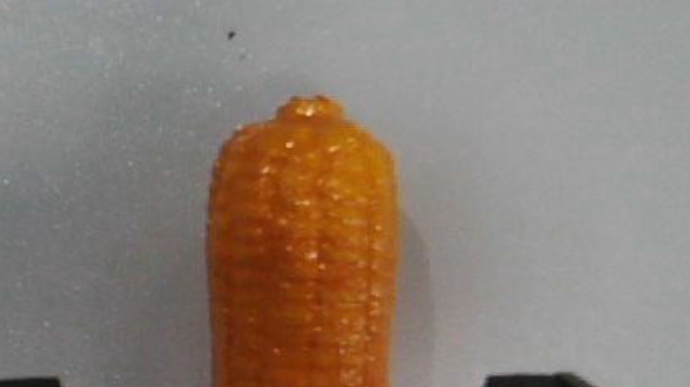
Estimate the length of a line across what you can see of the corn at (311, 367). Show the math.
Real span ≈ 3.7 cm
Edges: (213, 367), (386, 367)
Span in the image = 386 - 213 = 173 px
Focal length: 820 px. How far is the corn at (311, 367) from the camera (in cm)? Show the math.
Distance = focal length * real span / span in the image = 820 * 3.7 / 173 = 17.5 cm
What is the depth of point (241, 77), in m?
0.223
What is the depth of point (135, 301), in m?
0.220
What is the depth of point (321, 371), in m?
0.169
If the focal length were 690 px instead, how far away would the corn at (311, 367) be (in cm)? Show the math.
Distance = focal length * real span / span in the image = 690 * 3.7 / 173 = 14.8 cm
